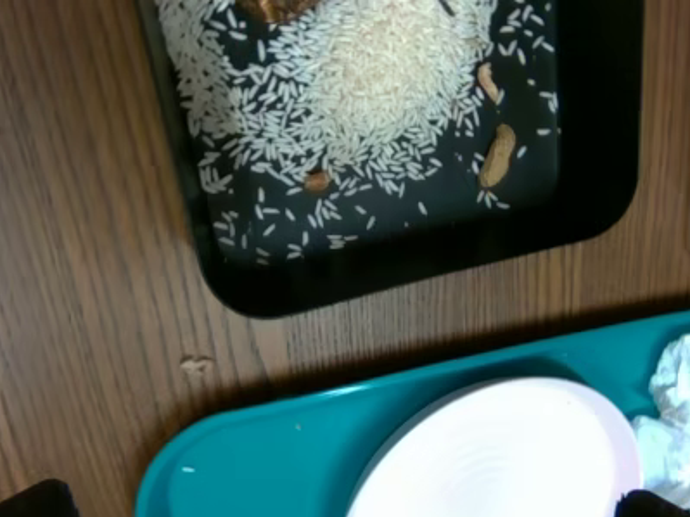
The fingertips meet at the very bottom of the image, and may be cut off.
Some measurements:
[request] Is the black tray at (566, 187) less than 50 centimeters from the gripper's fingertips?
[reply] Yes.
